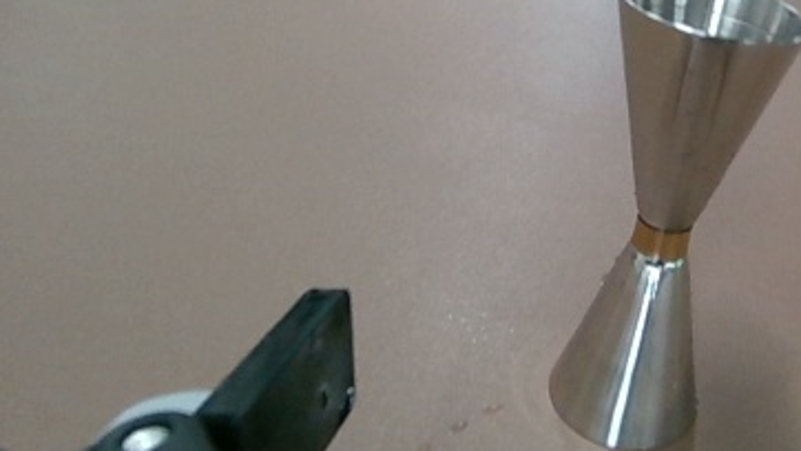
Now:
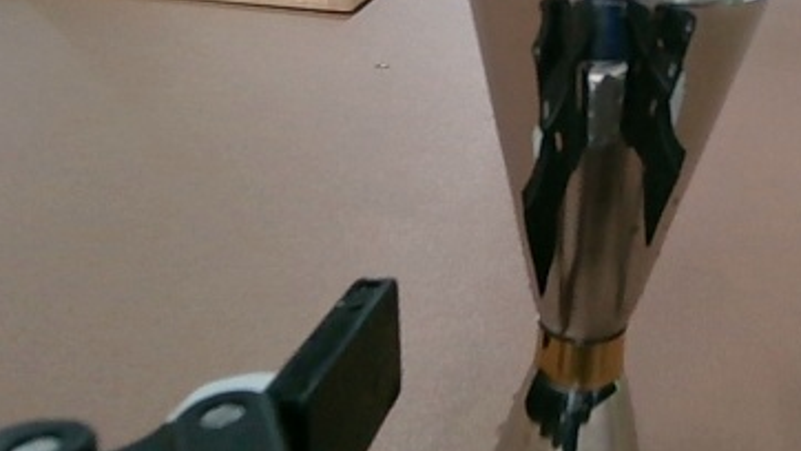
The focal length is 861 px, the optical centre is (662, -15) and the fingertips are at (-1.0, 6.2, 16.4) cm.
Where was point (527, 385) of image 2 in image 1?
[627, 249]
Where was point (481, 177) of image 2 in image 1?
[590, 96]
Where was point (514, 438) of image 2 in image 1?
[615, 281]
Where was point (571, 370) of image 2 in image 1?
[654, 246]
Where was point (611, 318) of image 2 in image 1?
[682, 217]
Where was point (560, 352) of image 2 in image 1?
[648, 233]
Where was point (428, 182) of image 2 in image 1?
[547, 95]
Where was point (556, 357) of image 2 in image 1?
[646, 236]
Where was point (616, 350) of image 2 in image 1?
[683, 240]
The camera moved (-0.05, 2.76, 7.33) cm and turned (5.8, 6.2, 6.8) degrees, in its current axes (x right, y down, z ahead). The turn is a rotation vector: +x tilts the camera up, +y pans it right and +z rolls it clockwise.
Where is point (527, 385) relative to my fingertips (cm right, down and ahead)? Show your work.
In image 1: (627, 249)
Lens distortion: small
Corrected for the turn = (627, 249) rotated by (-5.8, -6.2, -6.8) degrees = (568, 358)
Shift in x = 568 - 527 = 41 px
Pixels from centre = 568 - 662 = -94 px
Depth = (focal length * move right - pixels from centre * move ahead) / shift = (861 * (-0.05) - (-94) * 7.33) / 41 = (-43.05 - (-689.02)) / 41 = 645.97 / 41 = 15.8 cm
Right of the camera = (x - centre x) * depth / focal length = (527 - 662) * 15.8 / 861 = -2.5 cm
Down from the camera = (y - centre y) * depth / focal length = (385 - (-15)) * 15.8 / 861 = 7.3 cm
Offset = (right, down, depth) - fingertips = (-2.5, 7.3, 15.8) - (-1.0, 6.2, 16.4) = (-1.5, 1.1, -0.6) cm
Is that point where the fingertips would close? maybe
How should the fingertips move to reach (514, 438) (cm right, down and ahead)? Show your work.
In image 1: (615, 281)
Lens distortion: small
Corrected for the turn = (615, 281) rotated by (-5.8, -6.2, -6.8) degrees = (560, 395)
Shift in x = 560 - 514 = 46 px
Pixels from centre = 560 - 662 = -102 px
Depth = (focal length * move right - pixels from centre * move ahead) / shift = (861 * (-0.05) - (-102) * 7.33) / 46 = (-43.05 - (-747.66)) / 46 = 704.61 / 46 = 15.3 cm
Right of the camera: about -2.7 cm
Down from the camera: about 8.2 cm
Offset = (right, down, depth) - fingertips = (-2.7, 8.2, 15.3) - (-1.0, 6.2, 16.4) = (-1.7, 2.0, -1.1) cm
Is that point where the fingertips would close? maybe
